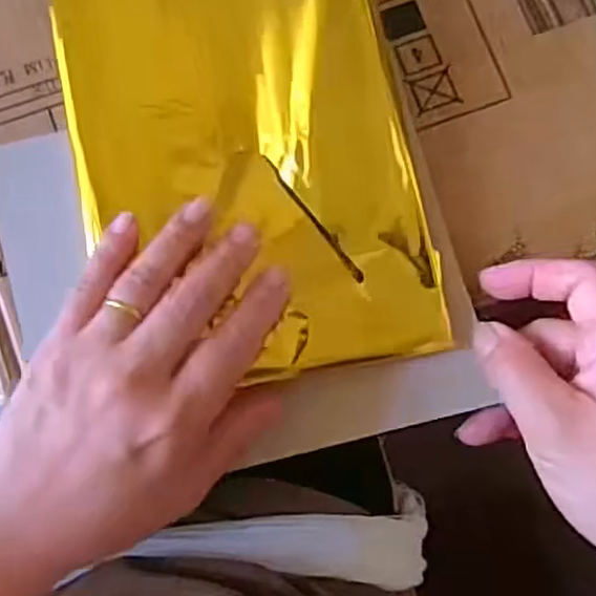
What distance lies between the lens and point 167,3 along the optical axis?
316mm

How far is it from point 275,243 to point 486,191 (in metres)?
0.102

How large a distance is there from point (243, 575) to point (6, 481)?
0.649 ft

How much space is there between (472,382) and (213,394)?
0.384ft

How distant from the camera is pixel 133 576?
377 millimetres

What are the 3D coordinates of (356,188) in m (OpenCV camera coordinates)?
(0.022, -0.046, 0.305)

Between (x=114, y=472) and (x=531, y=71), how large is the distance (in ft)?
0.852

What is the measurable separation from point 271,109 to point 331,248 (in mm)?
67

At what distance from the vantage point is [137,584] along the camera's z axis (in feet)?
1.239

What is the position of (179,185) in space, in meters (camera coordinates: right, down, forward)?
(-0.053, -0.049, 0.303)

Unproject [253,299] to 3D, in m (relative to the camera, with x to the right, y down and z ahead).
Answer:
(-0.019, 0.001, 0.270)

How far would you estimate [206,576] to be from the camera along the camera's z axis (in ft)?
1.283

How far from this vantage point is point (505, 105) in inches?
13.40

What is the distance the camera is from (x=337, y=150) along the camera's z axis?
0.307 metres

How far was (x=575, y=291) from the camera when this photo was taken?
11.63 inches

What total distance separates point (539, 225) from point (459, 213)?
0.037 metres

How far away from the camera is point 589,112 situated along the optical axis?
0.346 meters

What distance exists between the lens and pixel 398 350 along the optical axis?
0.309 metres
